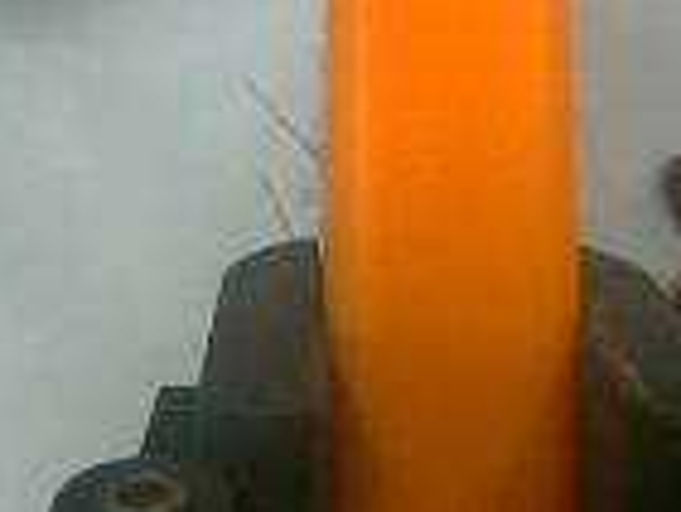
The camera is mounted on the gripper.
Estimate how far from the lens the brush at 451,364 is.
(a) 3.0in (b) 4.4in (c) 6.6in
a

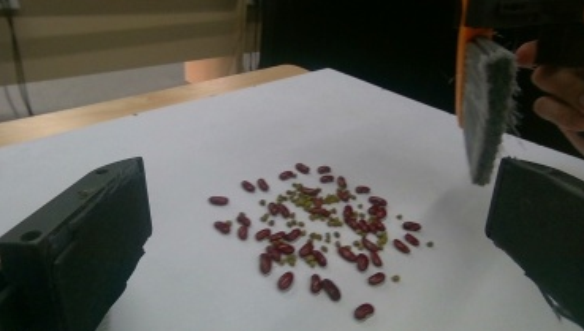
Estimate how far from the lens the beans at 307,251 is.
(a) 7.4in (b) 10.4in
b

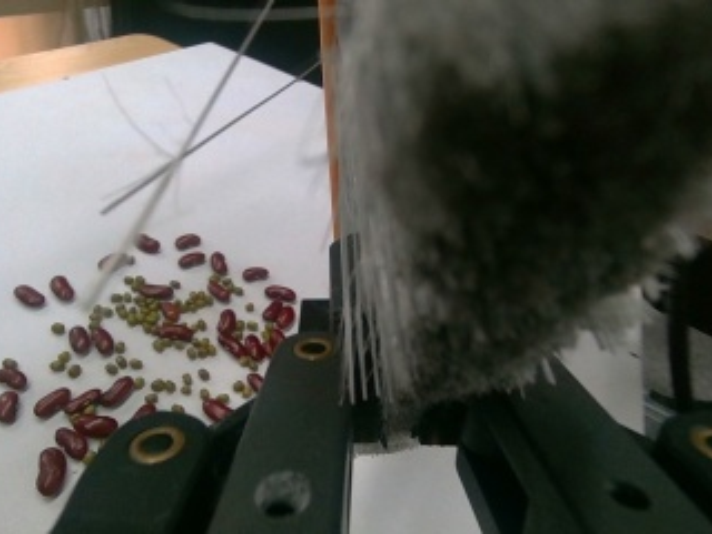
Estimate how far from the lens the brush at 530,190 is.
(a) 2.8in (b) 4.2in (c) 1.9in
c

